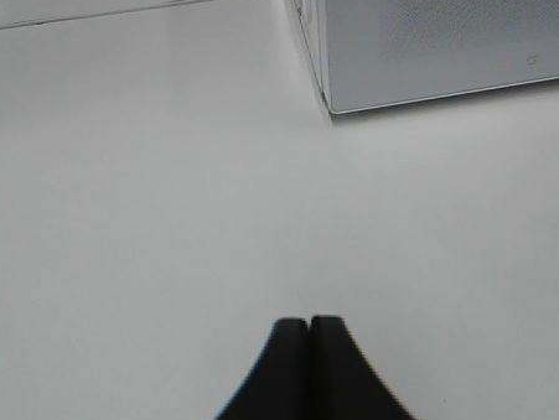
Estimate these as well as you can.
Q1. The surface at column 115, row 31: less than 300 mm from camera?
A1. No.

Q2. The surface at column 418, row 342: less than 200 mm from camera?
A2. No.

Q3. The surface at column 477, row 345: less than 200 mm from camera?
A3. No.

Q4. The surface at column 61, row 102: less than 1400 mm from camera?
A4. Yes.

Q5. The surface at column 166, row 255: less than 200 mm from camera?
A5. No.

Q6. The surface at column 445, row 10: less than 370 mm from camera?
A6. No.

